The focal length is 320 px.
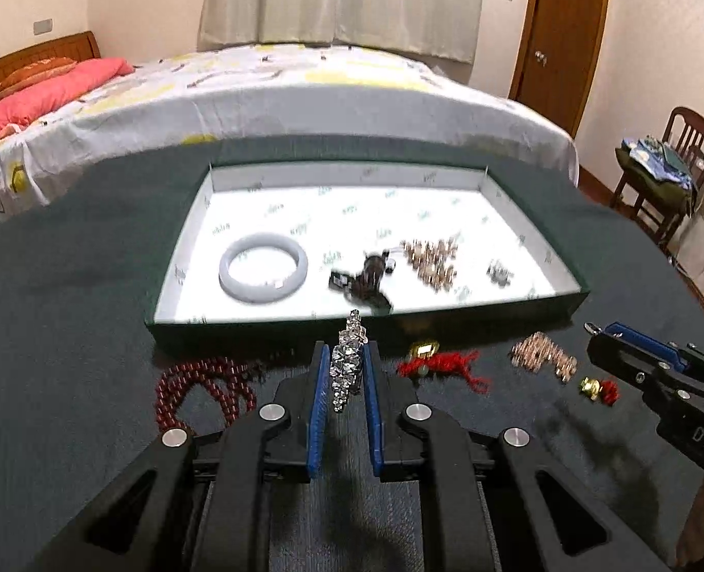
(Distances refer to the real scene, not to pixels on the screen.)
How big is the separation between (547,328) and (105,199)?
49.7cm

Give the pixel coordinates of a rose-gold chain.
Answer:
[544, 352]

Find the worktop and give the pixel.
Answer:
(38,378)

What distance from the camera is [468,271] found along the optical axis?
264 millimetres

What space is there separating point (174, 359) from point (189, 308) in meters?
0.04

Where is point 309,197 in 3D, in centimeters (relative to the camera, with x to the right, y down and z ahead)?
(-4.5, -9.3, 32.1)

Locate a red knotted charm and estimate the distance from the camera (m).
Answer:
(444, 365), 0.187 m

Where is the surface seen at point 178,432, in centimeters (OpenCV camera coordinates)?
(-4.2, 3.7, 6.4)

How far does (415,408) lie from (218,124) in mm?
577

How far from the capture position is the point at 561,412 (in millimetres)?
173

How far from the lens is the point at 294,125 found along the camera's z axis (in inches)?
19.81

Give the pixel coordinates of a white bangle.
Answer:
(263, 273)

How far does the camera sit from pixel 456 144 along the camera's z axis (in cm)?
55.3

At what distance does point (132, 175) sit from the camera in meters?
0.38

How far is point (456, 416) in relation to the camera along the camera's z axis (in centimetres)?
17.3

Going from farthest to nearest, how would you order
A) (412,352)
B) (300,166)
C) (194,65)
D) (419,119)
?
(194,65) > (419,119) > (300,166) > (412,352)

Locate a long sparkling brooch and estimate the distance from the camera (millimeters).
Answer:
[348,360], 125 millimeters

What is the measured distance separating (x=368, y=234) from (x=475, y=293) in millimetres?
108

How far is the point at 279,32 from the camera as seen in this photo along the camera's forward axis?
4.342ft

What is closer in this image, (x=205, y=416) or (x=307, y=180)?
(x=205, y=416)

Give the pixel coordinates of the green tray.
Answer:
(526, 308)

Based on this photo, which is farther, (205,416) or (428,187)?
(428,187)

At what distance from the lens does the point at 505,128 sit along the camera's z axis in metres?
0.54
